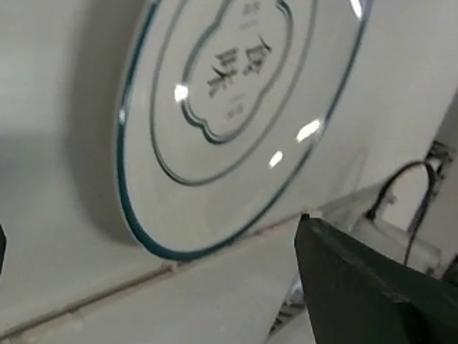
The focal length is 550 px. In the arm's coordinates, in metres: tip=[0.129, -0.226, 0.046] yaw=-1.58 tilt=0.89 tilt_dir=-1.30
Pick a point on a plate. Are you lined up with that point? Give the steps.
Plate: pixel (250, 31)
Going straight down, the gripper lands at: (39, 163)
Error right in the picture ≈ 0.110 m
Error up in the picture ≈ 0.008 m
Picture right, in the arm's axes = (cos(yaw), sin(yaw)) = (cos(-1.58), sin(-1.58)) = (-0.009, -1.000)
Picture up, in the arm's axes = (-sin(yaw), cos(yaw)) = (1.000, -0.009)
Move = error right * picture right + error up * picture up = 0.110 * (-0.009, -1.000) + 0.008 * (1.000, -0.009) = (0.007, -0.110) m
Target = tip + move = (0.129, -0.226) + (0.007, -0.110) = (0.136, -0.336) m
Distance to move = sqrt(0.007^2 + (-0.110)^2) = 0.110 m
Lined up (within 0.02 m)? 0.110 >= 0.02, so no
